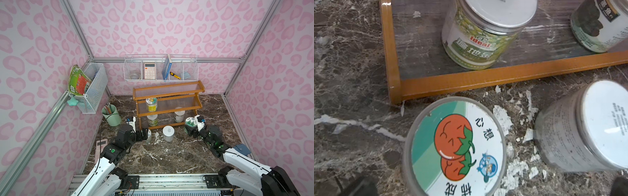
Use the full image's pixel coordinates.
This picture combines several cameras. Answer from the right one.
camera to pixel (620, 121) distance pls
(Unit: m) Number only.
=> 0.242
Is the camera more than 0.3 metres away from the tomato jar located at (455, 155)?
=> Nope
Which is farther from the spot the photo was taken from, pixel (392, 54) or pixel (594, 69)?
=> pixel (594, 69)
Is pixel (374, 179) nearer the camera than pixel (455, 189), or is it the reverse?
=> pixel (455, 189)
Estimate depth: pixel (325, 40). (Unit: m) Number only.
=> 0.282
What's the as-the-crow-flies distance from pixel (363, 94) to pixel (325, 40)? (Unit: m) Number only.
=> 0.074
